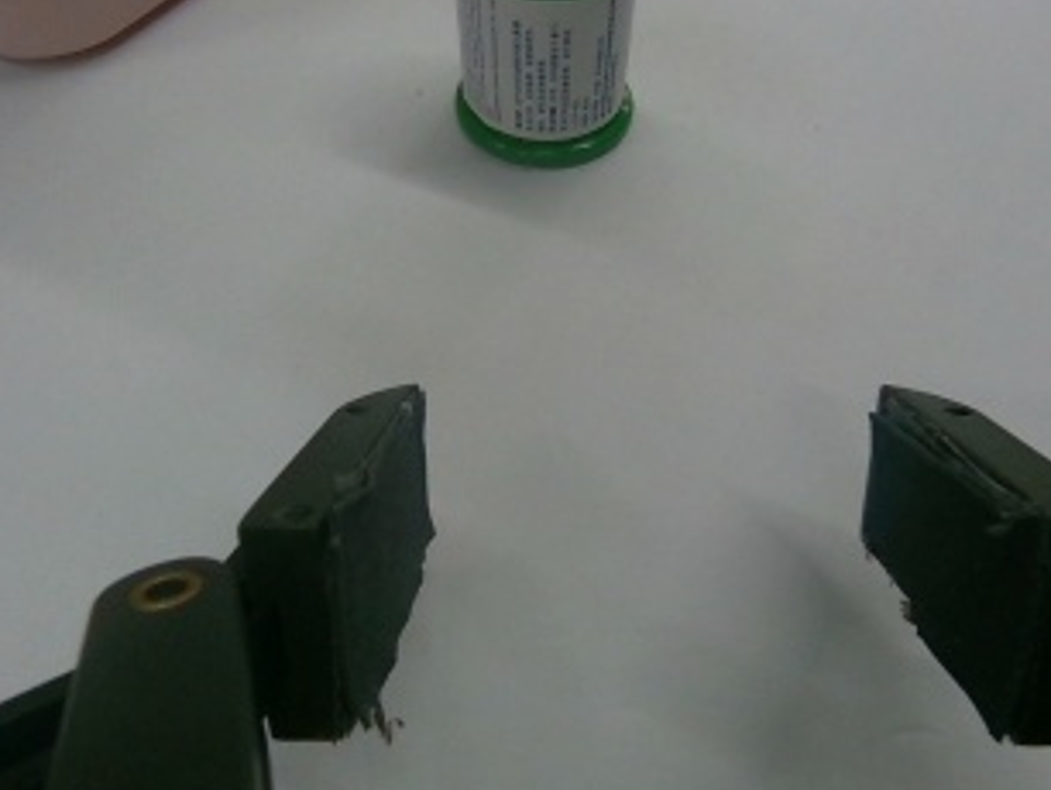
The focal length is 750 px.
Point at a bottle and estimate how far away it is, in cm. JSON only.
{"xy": [547, 63], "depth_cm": 14.1}
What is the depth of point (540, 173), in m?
0.16
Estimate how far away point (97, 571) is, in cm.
11.3
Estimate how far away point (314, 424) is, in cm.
12.8
